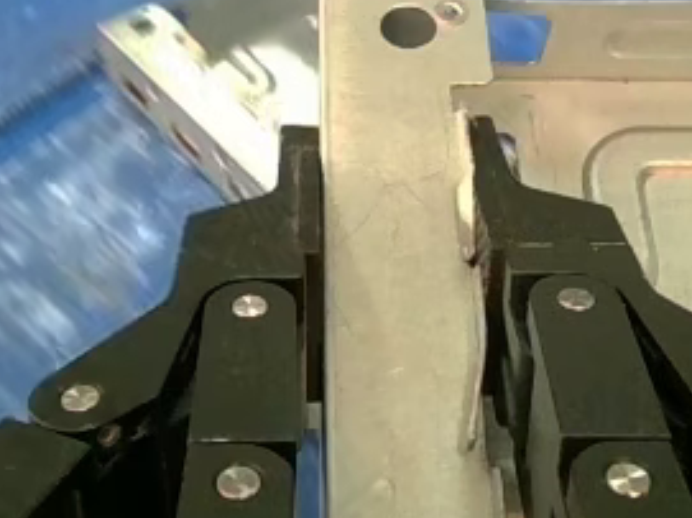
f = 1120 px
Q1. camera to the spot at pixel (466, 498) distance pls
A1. 134 millimetres

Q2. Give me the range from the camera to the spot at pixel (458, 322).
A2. 145 millimetres

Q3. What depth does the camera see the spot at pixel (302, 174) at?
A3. 155 millimetres

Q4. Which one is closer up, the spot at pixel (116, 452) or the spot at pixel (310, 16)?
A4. The spot at pixel (116, 452)

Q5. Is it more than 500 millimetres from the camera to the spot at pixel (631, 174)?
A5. No

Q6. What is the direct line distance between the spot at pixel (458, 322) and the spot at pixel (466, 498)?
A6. 23 millimetres

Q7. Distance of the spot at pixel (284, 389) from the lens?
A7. 109 millimetres

